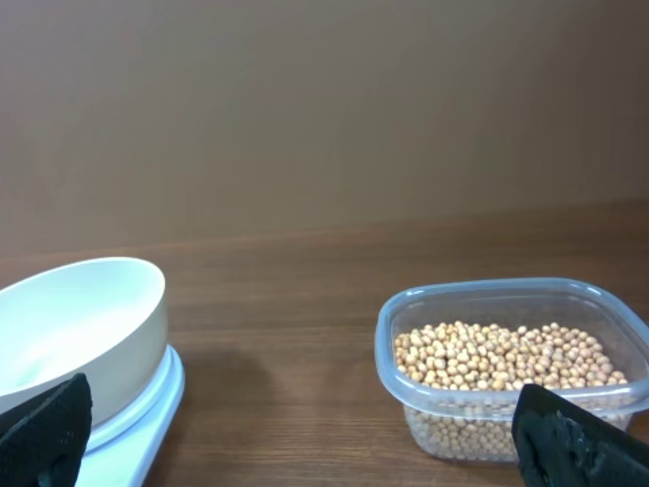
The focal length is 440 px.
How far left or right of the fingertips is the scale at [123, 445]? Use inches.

left by 4.9 in

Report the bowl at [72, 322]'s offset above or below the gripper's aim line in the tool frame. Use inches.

down by 6.1 in

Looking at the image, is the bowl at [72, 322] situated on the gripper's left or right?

left

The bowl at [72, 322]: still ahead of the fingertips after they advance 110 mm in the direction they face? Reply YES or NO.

YES

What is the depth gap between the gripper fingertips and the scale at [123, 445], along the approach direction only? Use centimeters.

around 14.2 cm

